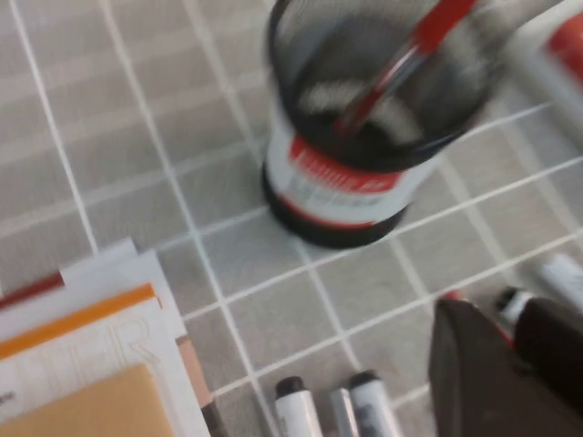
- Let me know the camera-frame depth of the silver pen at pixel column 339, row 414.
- About 257 mm.
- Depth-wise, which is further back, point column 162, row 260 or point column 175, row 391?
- Point column 162, row 260.
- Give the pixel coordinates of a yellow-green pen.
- No yellow-green pen visible.
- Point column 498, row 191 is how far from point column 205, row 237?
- About 165 mm.
